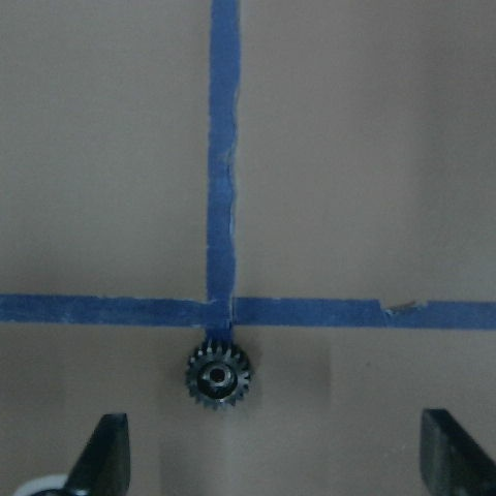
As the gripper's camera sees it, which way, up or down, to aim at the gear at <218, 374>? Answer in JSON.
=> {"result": "up"}
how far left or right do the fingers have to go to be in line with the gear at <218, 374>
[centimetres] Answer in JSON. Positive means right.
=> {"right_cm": -1.8}
